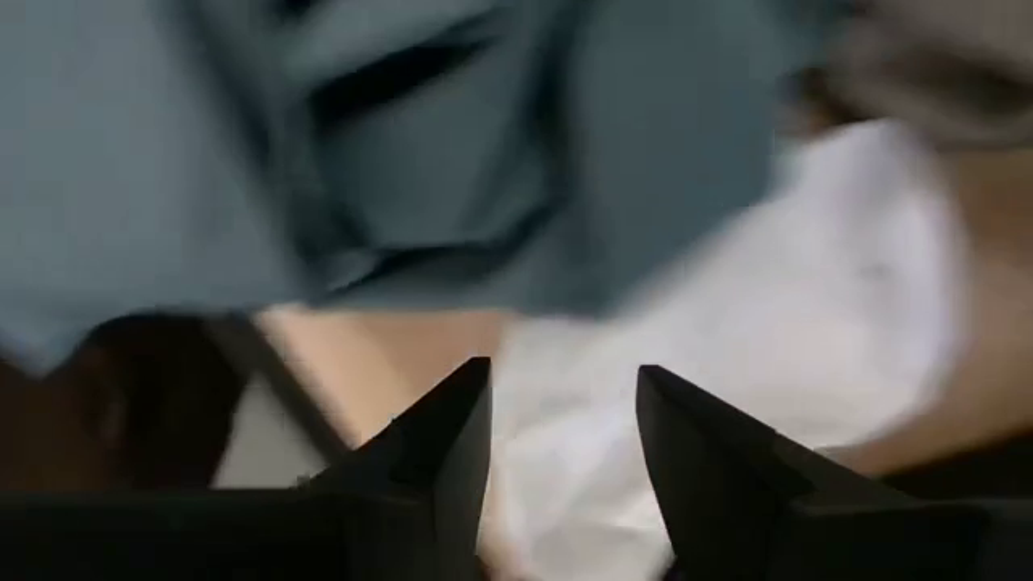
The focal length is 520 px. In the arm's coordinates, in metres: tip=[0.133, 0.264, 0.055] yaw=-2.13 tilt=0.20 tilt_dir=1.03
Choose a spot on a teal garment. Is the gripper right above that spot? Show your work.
Teal garment: pixel (493, 176)
Going straight down, the gripper lands at: (590, 290)
Error right in the picture ≈ -0.017 m
Error up in the picture ≈ 0.040 m
Picture right, in the arm's axes = (cos(yaw), sin(yaw)) = (cos(-2.13), sin(-2.13)) = (-0.531, -0.848)
Picture up, in the arm's axes = (-sin(yaw), cos(yaw)) = (0.848, -0.531)
Move = error right * picture right + error up * picture up = -0.017 * (-0.531, -0.848) + 0.040 * (0.848, -0.531) = (0.043, -0.007) m
Target = tip + move = (0.133, 0.264) + (0.043, -0.007) = (0.176, 0.257) m
Distance to move = sqrt(0.043^2 + (-0.007)^2) = 0.044 m
Lined up (within 0.02 m)? 0.044 >= 0.02, so no
